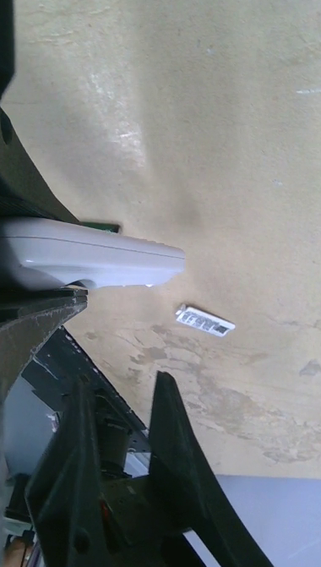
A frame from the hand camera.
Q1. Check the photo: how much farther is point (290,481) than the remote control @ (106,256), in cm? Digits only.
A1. 54.8

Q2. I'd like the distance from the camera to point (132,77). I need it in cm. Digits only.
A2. 20.9

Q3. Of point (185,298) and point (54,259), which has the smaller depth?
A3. point (54,259)

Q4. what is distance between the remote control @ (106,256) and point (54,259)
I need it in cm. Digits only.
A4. 2.6

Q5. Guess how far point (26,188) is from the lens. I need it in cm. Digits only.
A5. 8.5

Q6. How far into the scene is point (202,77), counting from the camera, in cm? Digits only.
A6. 20.5

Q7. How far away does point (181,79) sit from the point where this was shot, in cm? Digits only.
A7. 20.6

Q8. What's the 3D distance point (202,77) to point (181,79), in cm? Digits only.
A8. 1.2

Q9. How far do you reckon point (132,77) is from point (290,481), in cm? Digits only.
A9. 71.8

